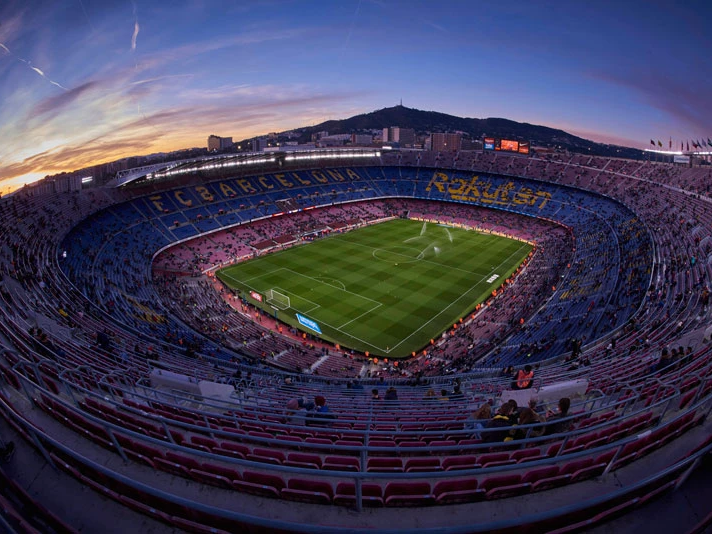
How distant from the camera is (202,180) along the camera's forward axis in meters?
60.6

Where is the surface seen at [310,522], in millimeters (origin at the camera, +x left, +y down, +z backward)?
(505, 2857, -4571)

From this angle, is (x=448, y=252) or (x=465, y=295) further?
(x=448, y=252)

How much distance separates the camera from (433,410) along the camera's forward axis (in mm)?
11639

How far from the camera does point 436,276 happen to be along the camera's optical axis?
42323 millimetres

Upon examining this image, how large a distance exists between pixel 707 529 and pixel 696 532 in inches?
5.8

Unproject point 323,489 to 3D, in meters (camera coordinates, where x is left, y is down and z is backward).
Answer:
(0.41, 2.83, -5.19)

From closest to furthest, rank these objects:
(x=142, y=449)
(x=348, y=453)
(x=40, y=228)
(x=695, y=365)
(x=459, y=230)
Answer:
(x=142, y=449) < (x=348, y=453) < (x=695, y=365) < (x=40, y=228) < (x=459, y=230)

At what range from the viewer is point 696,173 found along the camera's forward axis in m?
50.0

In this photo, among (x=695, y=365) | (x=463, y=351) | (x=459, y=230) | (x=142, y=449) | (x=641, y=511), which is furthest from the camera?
(x=459, y=230)

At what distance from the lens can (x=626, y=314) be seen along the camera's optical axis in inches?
908

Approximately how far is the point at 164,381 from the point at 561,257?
144 feet

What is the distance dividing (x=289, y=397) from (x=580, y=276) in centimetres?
3170

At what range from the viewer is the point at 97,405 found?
7.63 m

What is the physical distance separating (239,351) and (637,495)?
2456cm

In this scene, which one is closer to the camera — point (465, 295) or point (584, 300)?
point (584, 300)

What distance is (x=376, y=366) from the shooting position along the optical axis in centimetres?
2778

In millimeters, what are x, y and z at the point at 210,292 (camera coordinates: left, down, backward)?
(13203, 2320, -37519)

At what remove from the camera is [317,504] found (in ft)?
16.1

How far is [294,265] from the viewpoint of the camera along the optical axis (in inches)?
1794

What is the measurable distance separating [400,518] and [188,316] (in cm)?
2958

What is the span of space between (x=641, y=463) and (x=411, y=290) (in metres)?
33.5

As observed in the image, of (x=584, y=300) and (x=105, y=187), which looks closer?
(x=584, y=300)
